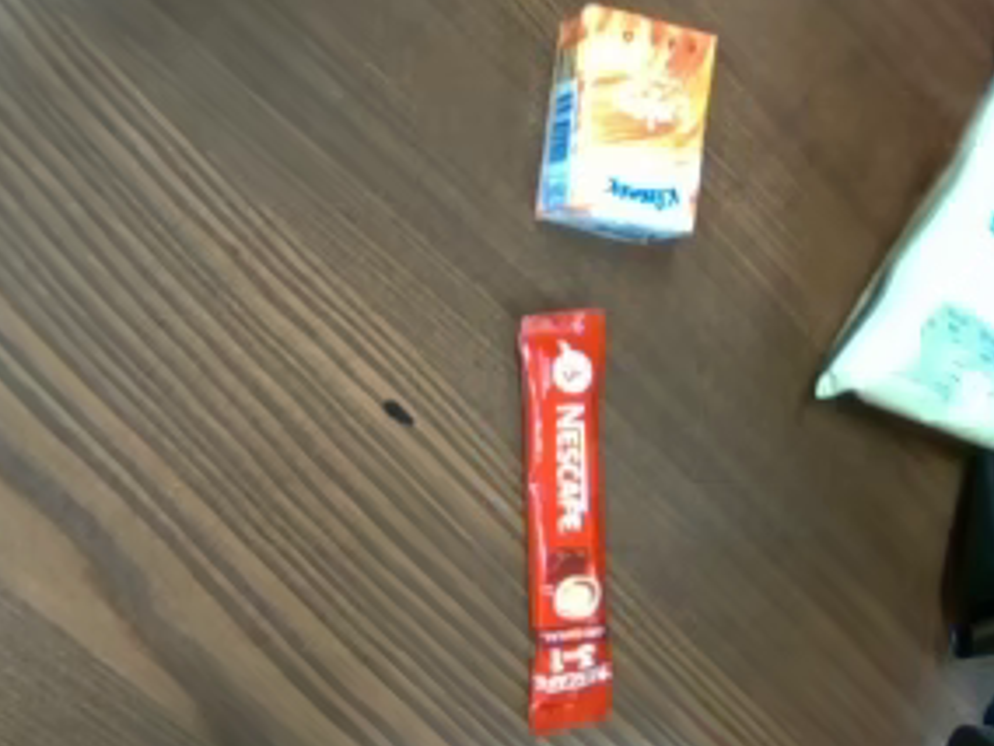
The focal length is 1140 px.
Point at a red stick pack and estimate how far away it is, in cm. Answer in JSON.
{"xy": [565, 337], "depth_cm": 41.3}
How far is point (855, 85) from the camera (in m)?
0.457
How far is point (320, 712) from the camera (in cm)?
40.3
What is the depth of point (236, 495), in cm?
39.1
